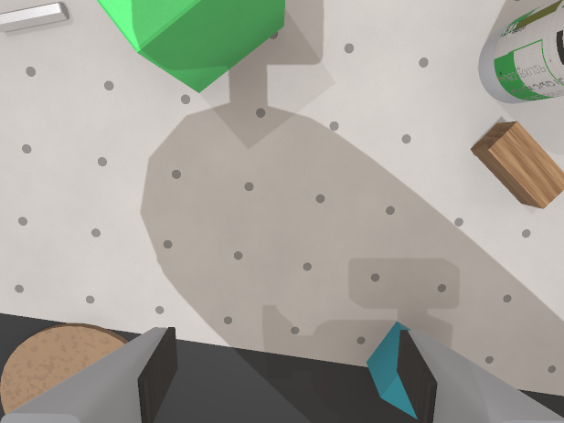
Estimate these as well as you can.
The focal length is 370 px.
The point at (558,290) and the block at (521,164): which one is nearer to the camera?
the block at (521,164)
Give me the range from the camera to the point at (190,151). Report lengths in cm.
20.5 centimetres
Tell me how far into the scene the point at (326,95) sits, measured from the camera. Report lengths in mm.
200 millimetres
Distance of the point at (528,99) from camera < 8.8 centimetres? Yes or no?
no
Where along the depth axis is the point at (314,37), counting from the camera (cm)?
19.5 centimetres
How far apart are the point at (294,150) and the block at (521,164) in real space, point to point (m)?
0.119 metres
